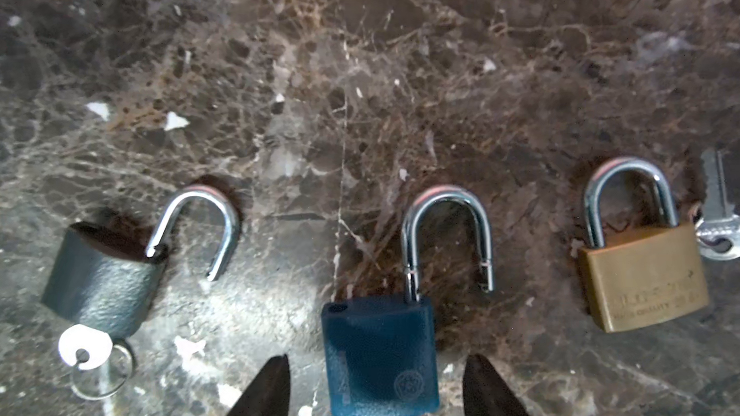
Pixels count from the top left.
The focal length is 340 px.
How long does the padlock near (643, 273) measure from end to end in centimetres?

5.2

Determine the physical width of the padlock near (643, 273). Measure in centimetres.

3.6

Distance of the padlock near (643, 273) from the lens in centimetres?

10.9

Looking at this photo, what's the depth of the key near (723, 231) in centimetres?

11.3

